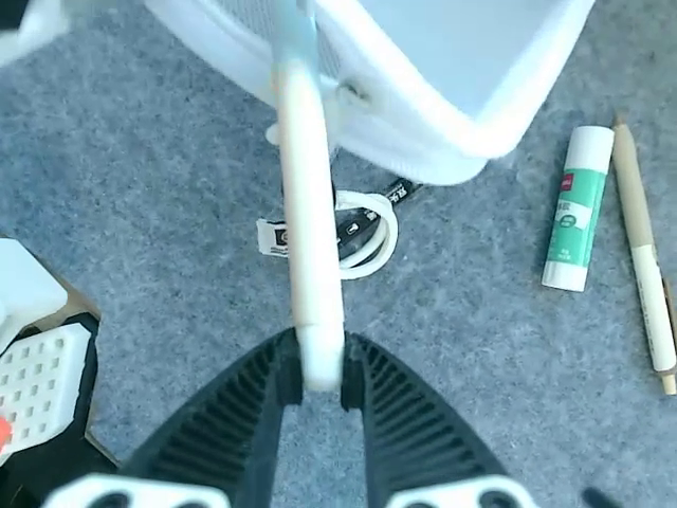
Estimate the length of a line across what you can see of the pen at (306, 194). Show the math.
Actual size ≈ 1.2 cm
Opposite edges: (284, 197), (331, 192)
Size in the image = √((331 - 284)² + (197 - 192)²) = 47 px
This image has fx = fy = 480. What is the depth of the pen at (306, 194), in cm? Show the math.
Distance = focal length · actual size / size in the image = 480 · 1.2 / 47 = 12.3 cm
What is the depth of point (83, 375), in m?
0.25
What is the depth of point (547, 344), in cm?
24.8
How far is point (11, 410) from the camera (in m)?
0.23
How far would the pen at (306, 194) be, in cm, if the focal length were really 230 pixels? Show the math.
Distance = focal length · actual size / size in the image = 230 · 1.2 / 47 = 5.9 cm
